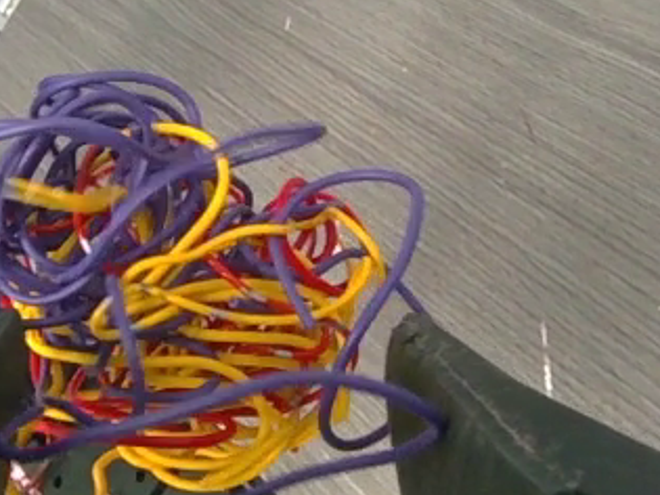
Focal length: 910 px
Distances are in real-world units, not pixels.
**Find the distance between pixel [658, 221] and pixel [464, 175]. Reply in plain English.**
Straight line: 7.8 cm.

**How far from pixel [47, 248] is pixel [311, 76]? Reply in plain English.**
Close to 30.3 cm.

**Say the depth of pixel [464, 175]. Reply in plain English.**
I'd say 37.8 cm.

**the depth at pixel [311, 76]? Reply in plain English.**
It's roughly 43.4 cm from the lens.

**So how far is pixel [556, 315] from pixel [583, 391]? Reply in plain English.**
Approximately 2.9 cm.

